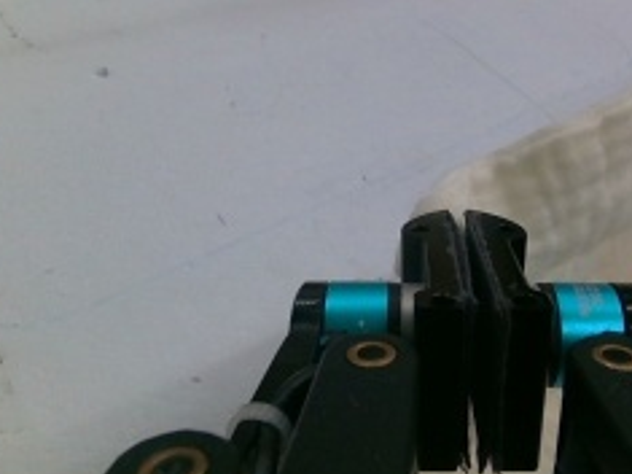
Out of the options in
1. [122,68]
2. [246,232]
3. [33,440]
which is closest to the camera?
[33,440]

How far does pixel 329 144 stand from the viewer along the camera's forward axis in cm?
26.9

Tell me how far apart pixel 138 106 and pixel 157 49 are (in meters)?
0.045

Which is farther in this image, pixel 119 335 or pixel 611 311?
pixel 119 335

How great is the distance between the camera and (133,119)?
0.260m

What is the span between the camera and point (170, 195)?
0.771ft

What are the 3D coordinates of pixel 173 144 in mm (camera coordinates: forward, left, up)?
(254, 58, 39)

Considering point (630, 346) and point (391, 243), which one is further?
point (391, 243)

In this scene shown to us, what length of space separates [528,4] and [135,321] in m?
0.350

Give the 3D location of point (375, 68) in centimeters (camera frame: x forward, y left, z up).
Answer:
(31.5, -3.3, 9.1)

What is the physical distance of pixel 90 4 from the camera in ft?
1.025

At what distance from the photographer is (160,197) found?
0.233 m

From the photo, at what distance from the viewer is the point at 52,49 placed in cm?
28.3

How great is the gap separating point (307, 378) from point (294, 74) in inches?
9.65

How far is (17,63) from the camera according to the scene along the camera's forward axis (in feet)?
0.898

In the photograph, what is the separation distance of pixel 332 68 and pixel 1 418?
21.5 cm

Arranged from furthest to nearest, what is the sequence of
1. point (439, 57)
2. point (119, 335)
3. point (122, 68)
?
1. point (439, 57)
2. point (122, 68)
3. point (119, 335)

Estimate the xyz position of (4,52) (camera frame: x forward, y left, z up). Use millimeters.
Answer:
(277, 135, 81)

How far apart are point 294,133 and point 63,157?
0.093 meters

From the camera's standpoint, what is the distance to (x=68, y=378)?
0.182 metres

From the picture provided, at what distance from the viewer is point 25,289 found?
0.657 ft

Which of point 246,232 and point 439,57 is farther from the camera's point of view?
point 439,57

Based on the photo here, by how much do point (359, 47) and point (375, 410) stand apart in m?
0.293
